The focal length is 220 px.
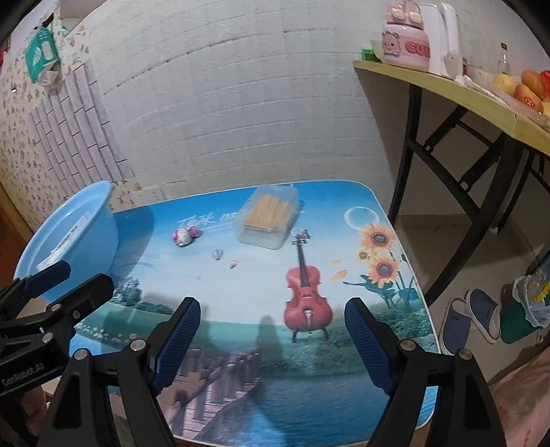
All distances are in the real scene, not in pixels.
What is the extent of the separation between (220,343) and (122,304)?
152 millimetres

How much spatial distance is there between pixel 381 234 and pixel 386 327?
20.3 centimetres

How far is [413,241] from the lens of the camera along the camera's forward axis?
919mm

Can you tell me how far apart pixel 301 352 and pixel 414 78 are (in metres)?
0.424

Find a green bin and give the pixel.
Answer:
(521, 318)

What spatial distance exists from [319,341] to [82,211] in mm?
468

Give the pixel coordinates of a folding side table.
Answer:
(488,100)

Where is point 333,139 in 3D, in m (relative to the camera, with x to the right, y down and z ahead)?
(0.203, -0.296, 0.719)

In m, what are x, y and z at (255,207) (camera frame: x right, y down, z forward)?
(-0.026, -0.022, 0.296)

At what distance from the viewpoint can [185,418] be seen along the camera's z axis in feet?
0.399

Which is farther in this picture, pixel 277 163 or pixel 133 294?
pixel 277 163

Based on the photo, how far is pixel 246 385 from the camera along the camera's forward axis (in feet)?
0.484

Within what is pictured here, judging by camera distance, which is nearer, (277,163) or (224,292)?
(224,292)

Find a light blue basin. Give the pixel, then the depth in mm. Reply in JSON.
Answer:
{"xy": [90, 223], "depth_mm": 202}

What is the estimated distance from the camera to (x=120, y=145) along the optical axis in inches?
28.02

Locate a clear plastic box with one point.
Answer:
(268, 217)

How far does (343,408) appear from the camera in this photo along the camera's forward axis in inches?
4.80

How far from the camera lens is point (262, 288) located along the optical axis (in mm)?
224

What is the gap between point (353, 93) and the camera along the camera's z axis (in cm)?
59.5

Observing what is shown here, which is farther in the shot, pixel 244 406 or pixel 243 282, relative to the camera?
pixel 243 282

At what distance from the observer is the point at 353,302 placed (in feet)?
0.334
